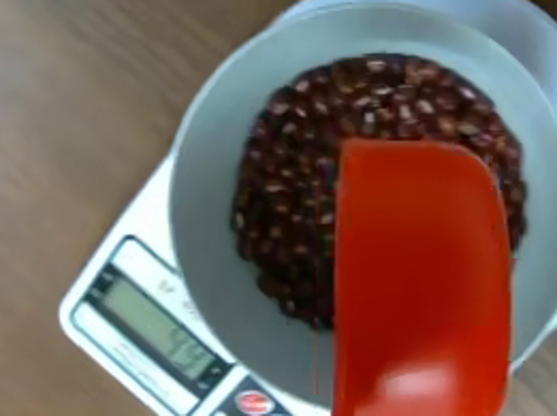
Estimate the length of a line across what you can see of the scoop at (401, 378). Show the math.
Physical size ≈ 2.6 cm
Endpoints: (336, 377), (507, 382)
Apparent size = √((507 − 336)² + (382 − 377)²) = 171 px
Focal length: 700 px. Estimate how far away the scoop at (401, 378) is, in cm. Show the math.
Depth = focal length × physical size ÷ apparent size = 700 × 2.6 ÷ 171 = 10.6 cm
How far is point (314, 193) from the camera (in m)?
0.232
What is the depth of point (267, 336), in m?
0.226
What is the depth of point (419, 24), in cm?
19.3
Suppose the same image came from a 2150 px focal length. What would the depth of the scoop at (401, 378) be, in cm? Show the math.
Depth = focal length × physical size ÷ apparent size = 2150 × 2.6 ÷ 171 = 32.7 cm
